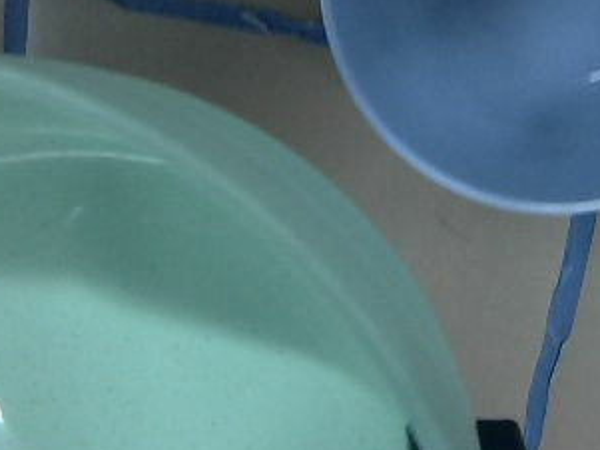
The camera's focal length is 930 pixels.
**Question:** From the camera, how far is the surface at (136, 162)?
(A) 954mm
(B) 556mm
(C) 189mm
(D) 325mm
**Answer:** (C) 189mm

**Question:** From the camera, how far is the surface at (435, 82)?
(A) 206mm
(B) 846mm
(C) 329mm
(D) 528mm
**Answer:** (C) 329mm

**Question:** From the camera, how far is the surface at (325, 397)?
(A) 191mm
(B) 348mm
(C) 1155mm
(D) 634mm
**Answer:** (A) 191mm

